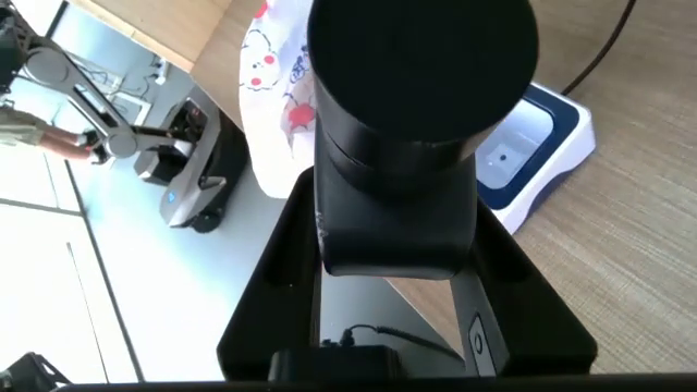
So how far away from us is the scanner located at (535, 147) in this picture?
0.277m
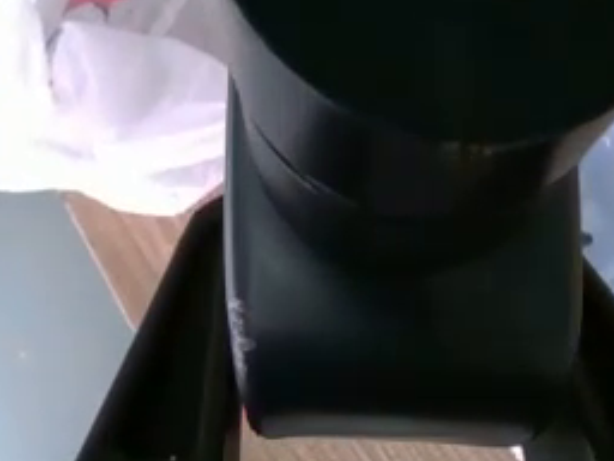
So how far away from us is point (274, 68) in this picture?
0.061m
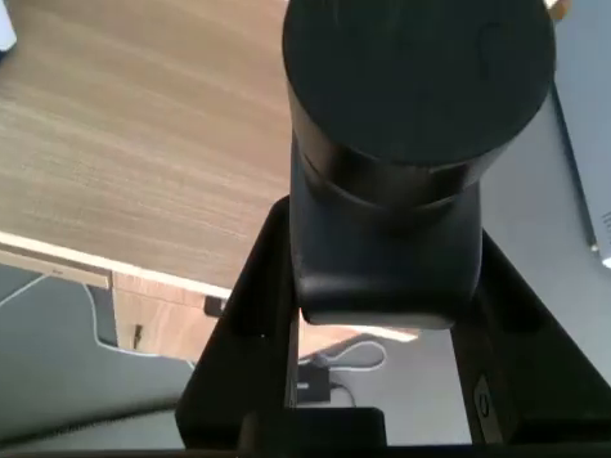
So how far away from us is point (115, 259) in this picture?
0.422m
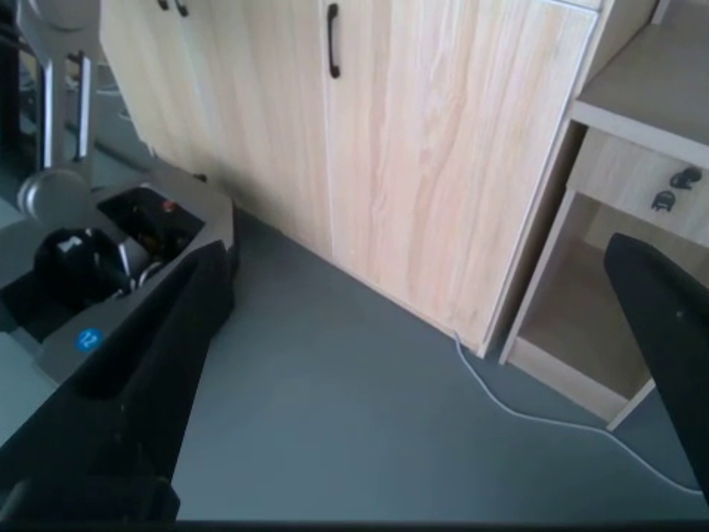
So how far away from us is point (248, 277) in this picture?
1.257m
